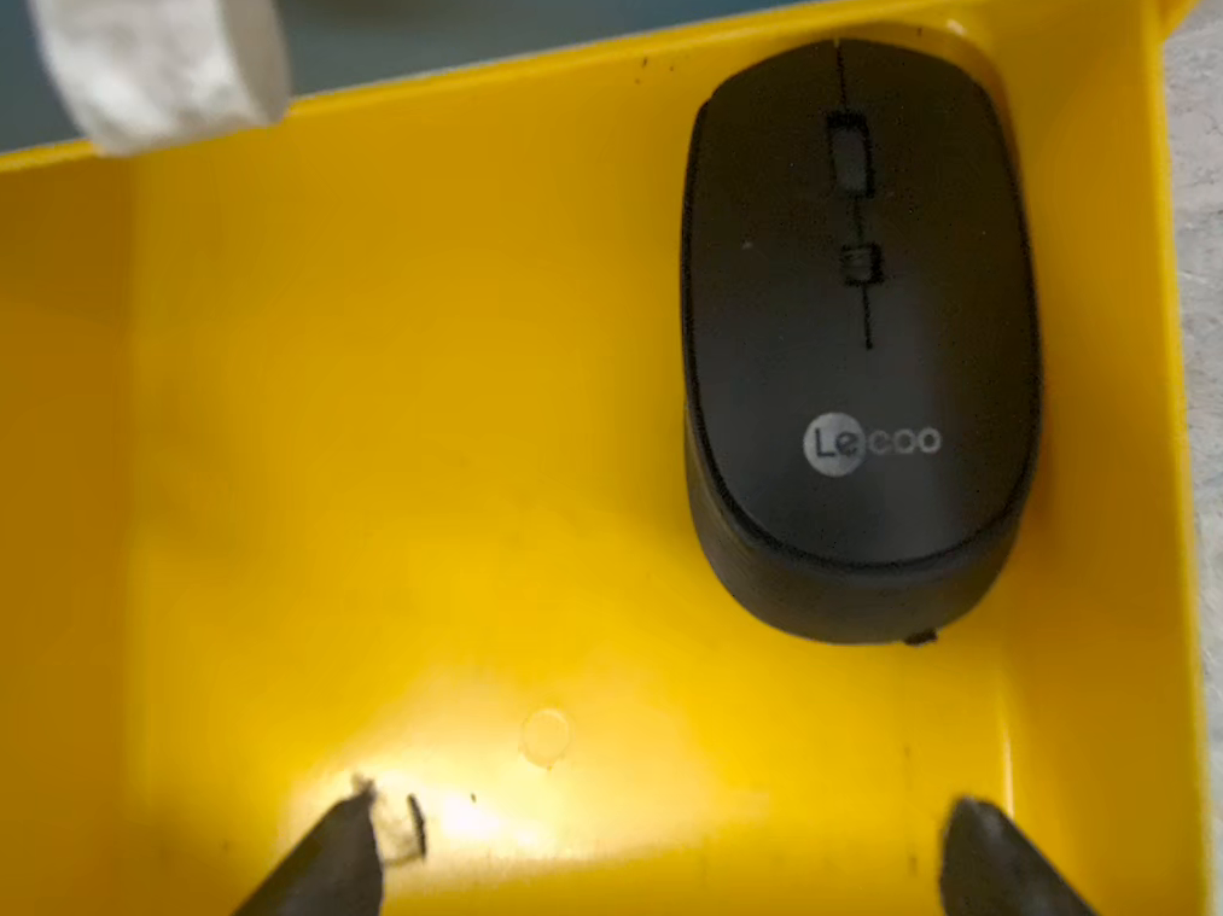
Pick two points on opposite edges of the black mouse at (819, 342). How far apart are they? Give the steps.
Actual size ~ 6.0 cm
Opposite edges: (683, 346), (1037, 336)
Apparent size = sqrt((1037 - 683)**2 + (346 - 336)**2) = 354 px
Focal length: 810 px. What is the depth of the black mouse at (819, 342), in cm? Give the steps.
Depth = focal length * actual size / apparent size = 810 * 6.0 / 354 = 13.7 cm
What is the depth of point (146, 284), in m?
0.179
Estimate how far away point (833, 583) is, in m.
0.133
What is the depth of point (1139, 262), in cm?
10.8
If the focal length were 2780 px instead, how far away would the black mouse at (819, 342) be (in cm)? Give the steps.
Depth = focal length * actual size / apparent size = 2780 * 6.0 / 354 = 47.1 cm
